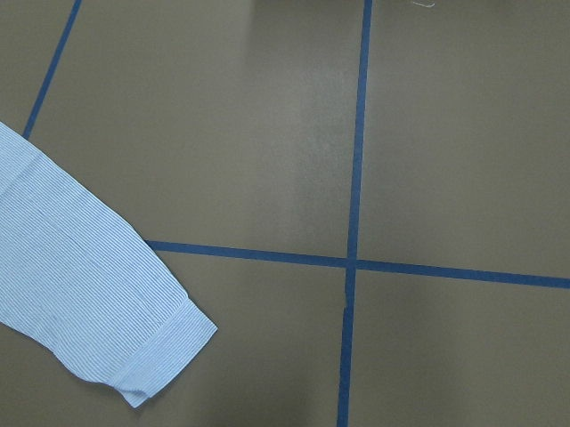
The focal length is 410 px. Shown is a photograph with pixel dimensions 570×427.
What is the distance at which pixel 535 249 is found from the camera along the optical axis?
16.17 inches

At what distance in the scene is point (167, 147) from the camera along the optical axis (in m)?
0.479

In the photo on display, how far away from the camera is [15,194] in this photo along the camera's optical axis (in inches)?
18.47

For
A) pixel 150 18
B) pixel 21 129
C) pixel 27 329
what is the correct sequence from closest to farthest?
pixel 27 329 < pixel 21 129 < pixel 150 18

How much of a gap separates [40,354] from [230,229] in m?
0.222

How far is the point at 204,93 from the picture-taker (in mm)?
503

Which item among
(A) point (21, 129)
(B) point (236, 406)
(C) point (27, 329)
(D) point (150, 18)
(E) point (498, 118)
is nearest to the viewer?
(B) point (236, 406)

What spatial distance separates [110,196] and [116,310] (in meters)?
0.128

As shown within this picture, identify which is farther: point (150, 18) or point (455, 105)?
point (150, 18)

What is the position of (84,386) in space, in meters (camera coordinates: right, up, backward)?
(-0.192, -0.166, -0.391)

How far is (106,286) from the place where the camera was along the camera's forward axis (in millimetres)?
426

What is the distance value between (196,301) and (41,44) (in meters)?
0.417

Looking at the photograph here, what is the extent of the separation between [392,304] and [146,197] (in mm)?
285

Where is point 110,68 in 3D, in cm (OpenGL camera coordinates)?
(-22.5, 18.5, -52.7)

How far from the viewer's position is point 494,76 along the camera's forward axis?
48.7 centimetres

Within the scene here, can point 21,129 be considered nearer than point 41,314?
No

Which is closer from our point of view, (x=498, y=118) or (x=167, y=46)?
(x=498, y=118)

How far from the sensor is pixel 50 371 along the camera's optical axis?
39.8cm

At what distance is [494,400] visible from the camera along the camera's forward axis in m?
0.365

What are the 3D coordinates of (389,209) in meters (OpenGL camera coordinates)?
(0.109, 0.003, -0.435)

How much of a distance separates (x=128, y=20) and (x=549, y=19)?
1.787 feet

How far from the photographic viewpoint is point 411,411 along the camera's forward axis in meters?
0.366

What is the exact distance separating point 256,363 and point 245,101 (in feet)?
0.972
